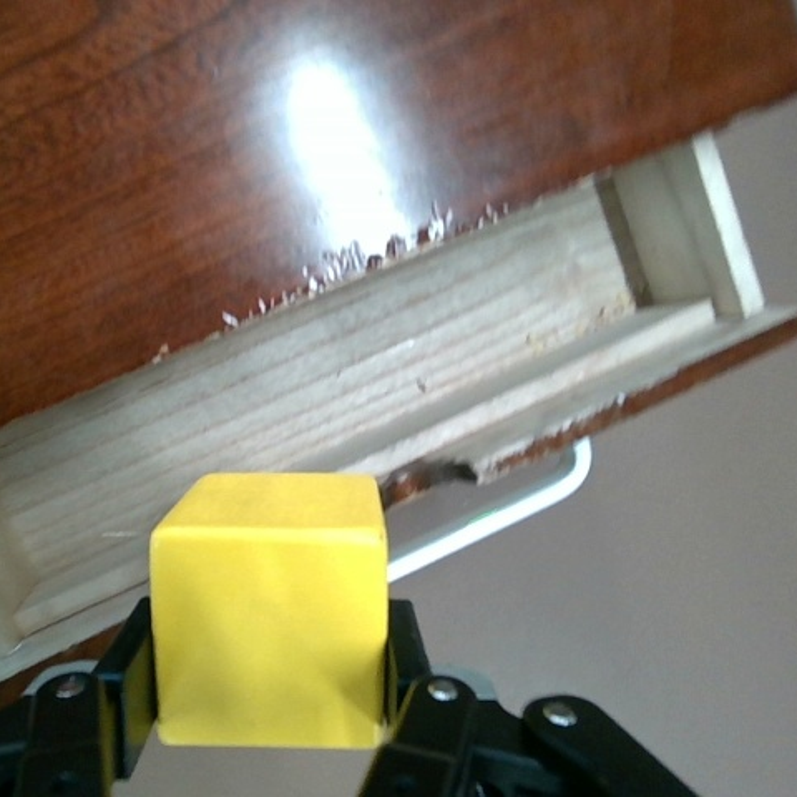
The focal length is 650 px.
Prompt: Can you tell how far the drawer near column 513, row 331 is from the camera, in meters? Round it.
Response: 0.29 m

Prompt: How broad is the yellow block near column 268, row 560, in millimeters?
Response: 49 mm

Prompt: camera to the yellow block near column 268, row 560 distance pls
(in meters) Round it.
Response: 0.13 m

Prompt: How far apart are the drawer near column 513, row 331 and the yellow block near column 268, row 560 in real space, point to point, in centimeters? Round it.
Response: 20 cm

